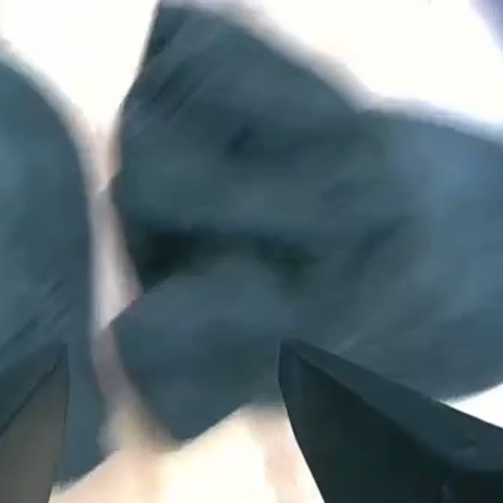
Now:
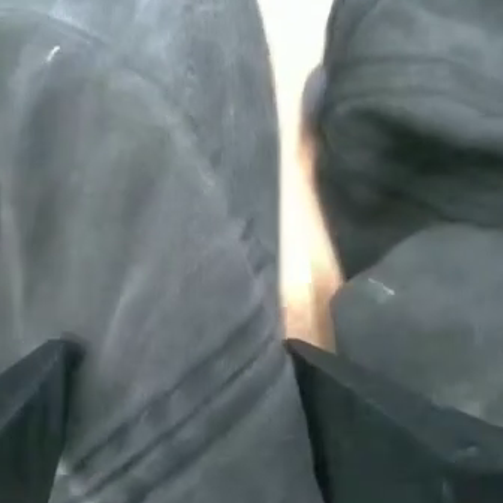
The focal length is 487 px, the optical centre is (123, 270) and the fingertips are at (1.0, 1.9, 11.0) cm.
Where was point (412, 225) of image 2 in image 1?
[167, 272]
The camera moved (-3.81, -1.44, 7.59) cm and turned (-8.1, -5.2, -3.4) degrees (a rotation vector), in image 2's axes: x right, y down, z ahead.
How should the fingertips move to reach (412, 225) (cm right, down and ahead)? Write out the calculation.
In image 1: (167, 272)
Lens distortion: small
With the camera's turn undone = (167, 272) rotated by (8.1, 5.2, 3.4) degrees = (215, 206)
Parallax in x = 215 − 412 = -197 px
Pixels from centre = 215 − 123 = 92 px
Depth = (focal length × move right − pixels from centre × move ahead) ÷ parallax = (487 × (-3.81) − 92 × 7.59) ÷ (-197) = (-1855.47 − 698.28) ÷ (-197) = -2553.75 ÷ (-197) = 13.0 cm
Right of the camera = (x − centre x) × depth ÷ focal length = (412 − 123) × 13.0 ÷ 487 = 7.7 cm
Down from the camera = (y − centre y) × depth ÷ focal length = (225 − 270) × 13.0 ÷ 487 = -1.2 cm
From the fingertips = (right, down, depth) − fingertips = (7.7, -1.2, 13.0) − (1.0, 1.9, 11.0) = (6.7, -3.1, 2.0) cm
Between the fingers? no
